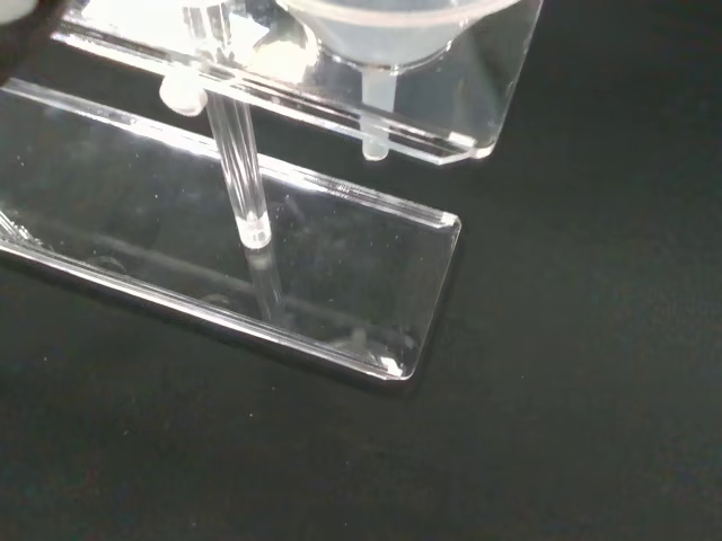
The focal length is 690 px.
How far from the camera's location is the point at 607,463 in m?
0.318

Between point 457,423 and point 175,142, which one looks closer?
point 457,423

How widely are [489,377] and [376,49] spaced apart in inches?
7.87

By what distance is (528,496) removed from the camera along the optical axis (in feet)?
1.020

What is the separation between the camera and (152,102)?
0.401m

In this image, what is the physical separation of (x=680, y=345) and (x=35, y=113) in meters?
0.370

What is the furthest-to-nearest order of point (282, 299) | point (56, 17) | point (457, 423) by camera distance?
point (282, 299)
point (457, 423)
point (56, 17)

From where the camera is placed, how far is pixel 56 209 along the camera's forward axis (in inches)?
14.47

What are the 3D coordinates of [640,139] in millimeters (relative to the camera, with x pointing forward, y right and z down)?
(400, 159, -76)

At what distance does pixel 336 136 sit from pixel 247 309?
11.7 centimetres

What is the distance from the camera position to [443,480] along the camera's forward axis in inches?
12.30

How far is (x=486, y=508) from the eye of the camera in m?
0.308

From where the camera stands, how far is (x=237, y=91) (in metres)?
0.194

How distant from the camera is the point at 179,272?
0.353 metres

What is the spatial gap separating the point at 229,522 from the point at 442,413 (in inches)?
4.22

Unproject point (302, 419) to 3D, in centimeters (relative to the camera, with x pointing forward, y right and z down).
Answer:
(32.3, -2.9, 7.0)

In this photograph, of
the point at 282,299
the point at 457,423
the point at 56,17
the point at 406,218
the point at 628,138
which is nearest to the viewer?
the point at 56,17

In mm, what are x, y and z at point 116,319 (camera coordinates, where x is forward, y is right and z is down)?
(342, -122, 24)

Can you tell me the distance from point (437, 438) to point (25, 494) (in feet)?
0.604

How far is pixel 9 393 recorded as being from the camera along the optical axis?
0.325 m

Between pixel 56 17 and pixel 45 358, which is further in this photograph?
pixel 45 358

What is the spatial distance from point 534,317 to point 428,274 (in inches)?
2.26

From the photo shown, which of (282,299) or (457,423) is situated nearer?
(457,423)
